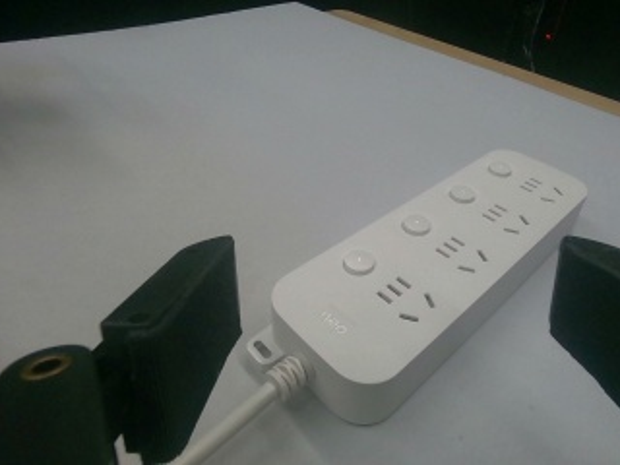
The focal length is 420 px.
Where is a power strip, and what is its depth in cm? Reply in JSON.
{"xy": [380, 305], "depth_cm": 17.9}
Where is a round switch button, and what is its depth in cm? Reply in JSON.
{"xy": [359, 260], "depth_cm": 19.6}
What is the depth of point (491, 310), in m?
0.211
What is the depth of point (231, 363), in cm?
18.9
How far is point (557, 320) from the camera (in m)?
0.096
